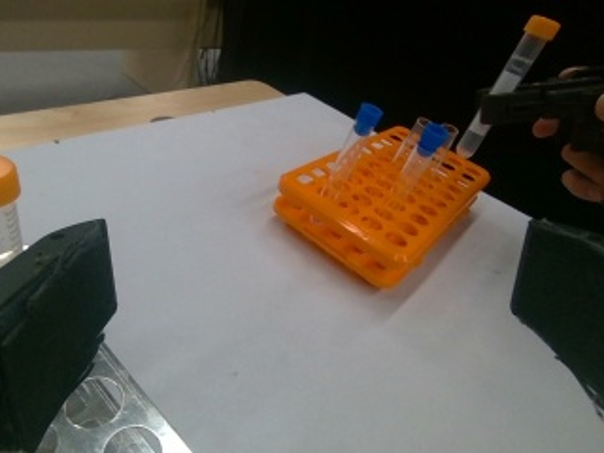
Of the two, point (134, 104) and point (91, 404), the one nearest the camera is point (91, 404).
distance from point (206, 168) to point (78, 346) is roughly 348 millimetres
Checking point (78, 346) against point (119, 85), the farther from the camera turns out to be point (119, 85).
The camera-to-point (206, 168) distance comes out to 408 millimetres.
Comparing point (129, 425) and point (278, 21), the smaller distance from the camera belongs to point (129, 425).
